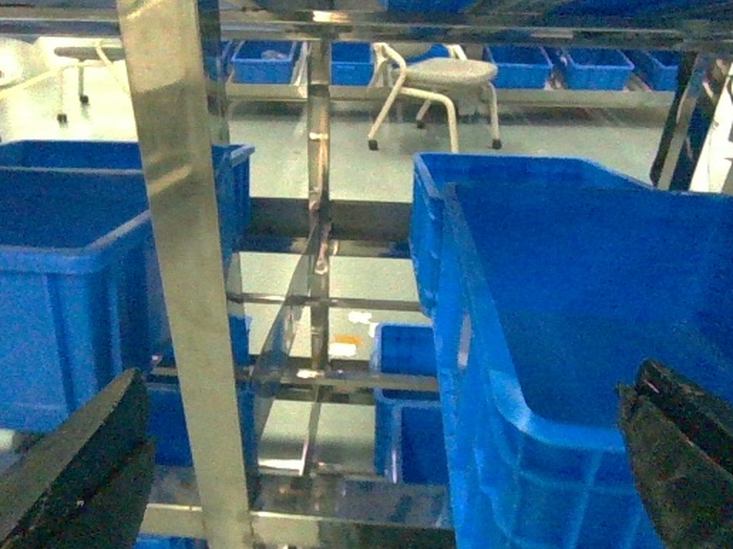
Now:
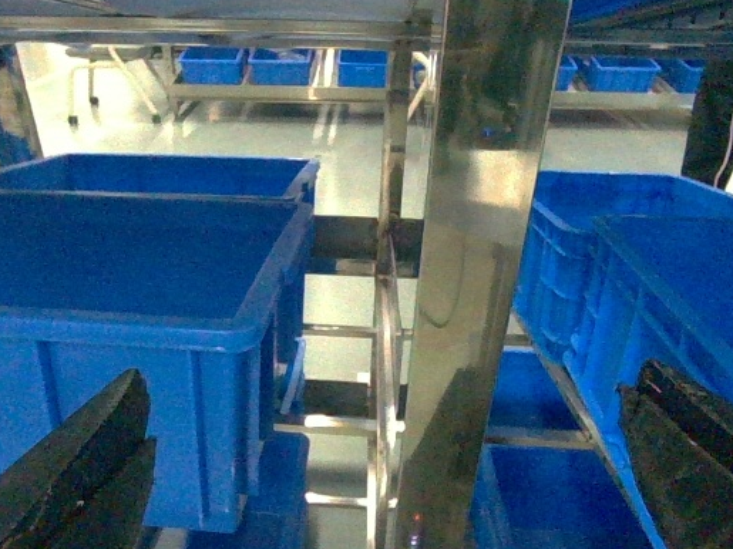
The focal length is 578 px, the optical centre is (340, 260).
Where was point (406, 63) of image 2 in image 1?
[324, 54]
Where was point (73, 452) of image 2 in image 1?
on the gripper
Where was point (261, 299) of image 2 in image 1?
[115, 238]
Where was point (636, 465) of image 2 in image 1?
on the gripper
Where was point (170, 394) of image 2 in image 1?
[35, 312]
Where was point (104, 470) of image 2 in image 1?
on the gripper
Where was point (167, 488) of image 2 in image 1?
[41, 395]
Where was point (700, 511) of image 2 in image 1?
on the gripper
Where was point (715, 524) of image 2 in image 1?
on the gripper
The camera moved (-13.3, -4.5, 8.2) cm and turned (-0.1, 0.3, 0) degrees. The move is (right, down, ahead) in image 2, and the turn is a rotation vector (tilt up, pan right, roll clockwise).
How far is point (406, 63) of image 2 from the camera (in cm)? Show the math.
Match in image 1: (324, 54)
Lens distortion: small
Corrected for the turn = (324, 54) rotated by (0.1, -0.3, 0) degrees = (321, 53)
Shift in x = 321 - 406 = -85 px
Pixels from centre = 321 - 340 = -19 px
Depth = (focal length * move right - pixels from centre * move ahead) / shift = (578 * (-13.3) - (-19) * 8.2) / (-85) = (-7687.4 - (-155.8)) / (-85) = -7531.6 / (-85) = 88.6 cm
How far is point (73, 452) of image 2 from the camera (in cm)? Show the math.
Match in image 1: it moves with the camera, so can't triangulate
Depth by eye ~ 7.5 cm
